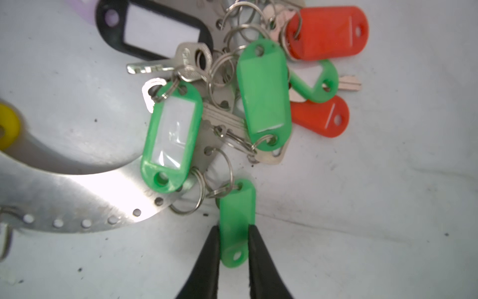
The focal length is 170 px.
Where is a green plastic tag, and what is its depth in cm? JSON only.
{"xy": [238, 203], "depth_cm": 9.0}
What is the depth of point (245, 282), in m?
0.106
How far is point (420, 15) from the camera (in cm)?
9.5
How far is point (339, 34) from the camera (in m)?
0.084
